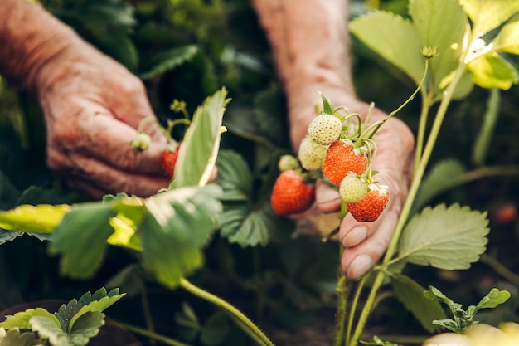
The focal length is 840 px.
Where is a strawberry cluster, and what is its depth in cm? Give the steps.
Location: (333, 164)
Edges: (275, 211), (381, 123)
Apparent size = sqrt((381 - 275)**2 + (211 - 123)**2) = 138 px
True size ~ 8.2 cm
Depth = focal length * true size / apparent size = 840 * 8.2 / 138 = 49.9 cm
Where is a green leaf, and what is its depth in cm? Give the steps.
Location: (177, 231)
Edges: (156, 276), (199, 187)
Apparent size = sqrt((199 - 156)**2 + (276 - 187)**2) = 99 px
True size ~ 4.7 cm
Depth = focal length * true size / apparent size = 840 * 4.7 / 99 = 39.9 cm
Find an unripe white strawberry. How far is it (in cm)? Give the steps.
Location: (325, 129)
Edges: (308, 134), (341, 124)
Apparent size = sqrt((341 - 308)**2 + (134 - 124)**2) = 34 px
True size ~ 2.0 cm
Depth = focal length * true size / apparent size = 840 * 2.0 / 34 = 49.4 cm
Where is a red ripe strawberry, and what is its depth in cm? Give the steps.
Location: (342, 162)
Edges: (322, 169), (364, 154)
Apparent size = sqrt((364 - 322)**2 + (169 - 154)**2) = 45 px
True size ~ 2.6 cm
Depth = focal length * true size / apparent size = 840 * 2.6 / 45 = 48.5 cm
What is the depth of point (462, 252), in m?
0.548
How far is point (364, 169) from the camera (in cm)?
49.9
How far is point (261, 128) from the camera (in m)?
0.745
